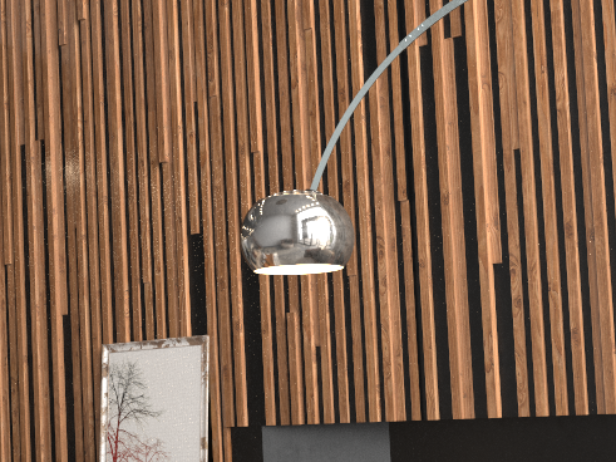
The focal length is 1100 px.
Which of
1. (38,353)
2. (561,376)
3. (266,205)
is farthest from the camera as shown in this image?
(38,353)

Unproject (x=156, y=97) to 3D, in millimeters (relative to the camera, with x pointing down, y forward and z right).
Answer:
(-672, 5754, -766)

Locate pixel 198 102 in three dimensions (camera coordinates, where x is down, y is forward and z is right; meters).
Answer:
(-0.63, 5.55, -0.53)

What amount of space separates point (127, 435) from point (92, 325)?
0.64 metres

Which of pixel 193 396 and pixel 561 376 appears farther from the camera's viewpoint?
pixel 193 396

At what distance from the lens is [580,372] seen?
13.8 feet

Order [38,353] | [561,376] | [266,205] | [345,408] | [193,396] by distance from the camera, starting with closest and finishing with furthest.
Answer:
1. [266,205]
2. [561,376]
3. [345,408]
4. [193,396]
5. [38,353]

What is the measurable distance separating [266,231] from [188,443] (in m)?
2.61

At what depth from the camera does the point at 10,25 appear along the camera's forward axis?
6455mm

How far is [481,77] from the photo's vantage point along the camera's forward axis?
4.60 m

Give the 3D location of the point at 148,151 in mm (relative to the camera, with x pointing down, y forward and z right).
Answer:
(-400, 5758, -808)

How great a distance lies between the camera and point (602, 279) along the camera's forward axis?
13.7ft

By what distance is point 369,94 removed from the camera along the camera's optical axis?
4.92 metres

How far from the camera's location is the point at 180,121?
18.4 ft

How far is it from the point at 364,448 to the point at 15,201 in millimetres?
2492

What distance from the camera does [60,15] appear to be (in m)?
6.20

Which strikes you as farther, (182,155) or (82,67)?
(82,67)

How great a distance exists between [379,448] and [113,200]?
1.92m

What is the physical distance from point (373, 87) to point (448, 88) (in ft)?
1.24

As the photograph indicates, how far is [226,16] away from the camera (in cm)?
548

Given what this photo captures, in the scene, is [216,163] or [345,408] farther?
[216,163]

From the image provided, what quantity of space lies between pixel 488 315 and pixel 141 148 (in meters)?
2.20

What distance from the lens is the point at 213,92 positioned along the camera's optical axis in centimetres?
548
